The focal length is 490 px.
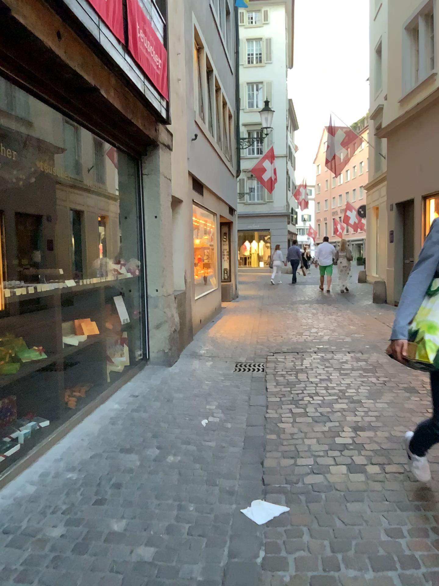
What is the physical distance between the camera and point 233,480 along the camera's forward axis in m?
2.86

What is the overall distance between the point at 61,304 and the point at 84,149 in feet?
4.75

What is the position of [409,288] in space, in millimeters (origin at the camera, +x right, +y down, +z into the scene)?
(879, 9, 2256)

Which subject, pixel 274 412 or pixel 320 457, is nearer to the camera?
pixel 320 457

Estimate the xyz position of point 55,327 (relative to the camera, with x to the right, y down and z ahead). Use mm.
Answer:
(-1175, 292, 3516)

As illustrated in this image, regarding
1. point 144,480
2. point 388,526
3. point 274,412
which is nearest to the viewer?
point 388,526

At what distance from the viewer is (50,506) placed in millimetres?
2541

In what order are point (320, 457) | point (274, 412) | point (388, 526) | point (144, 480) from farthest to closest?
point (274, 412) → point (320, 457) → point (144, 480) → point (388, 526)

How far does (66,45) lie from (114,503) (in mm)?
2754

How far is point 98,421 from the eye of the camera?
378cm

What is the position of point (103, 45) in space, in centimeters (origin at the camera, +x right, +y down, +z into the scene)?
(-82, -171, 349)

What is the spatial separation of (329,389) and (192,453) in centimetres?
182

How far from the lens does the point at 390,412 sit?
3867 mm

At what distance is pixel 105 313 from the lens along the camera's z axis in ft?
15.3

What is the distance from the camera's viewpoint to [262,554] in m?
2.15

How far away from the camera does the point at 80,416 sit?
381cm

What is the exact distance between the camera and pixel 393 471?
9.40 ft

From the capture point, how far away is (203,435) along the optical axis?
11.8ft

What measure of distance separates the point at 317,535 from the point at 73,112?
340cm

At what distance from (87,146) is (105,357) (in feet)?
6.43

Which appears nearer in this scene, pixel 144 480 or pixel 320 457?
pixel 144 480

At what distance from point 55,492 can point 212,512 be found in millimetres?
888
